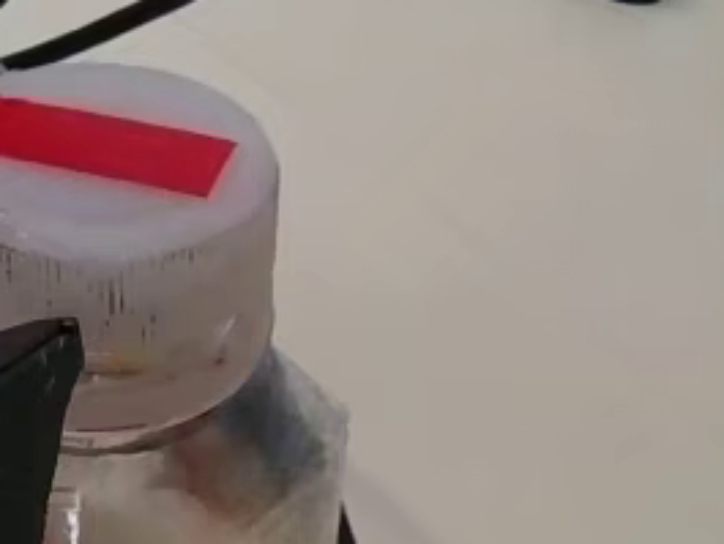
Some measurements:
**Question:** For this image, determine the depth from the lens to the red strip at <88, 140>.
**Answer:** 13 cm

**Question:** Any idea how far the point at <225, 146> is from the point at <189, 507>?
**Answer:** 5 cm

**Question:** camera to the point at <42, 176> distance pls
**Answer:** 12 cm

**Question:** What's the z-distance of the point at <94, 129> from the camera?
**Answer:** 13 cm

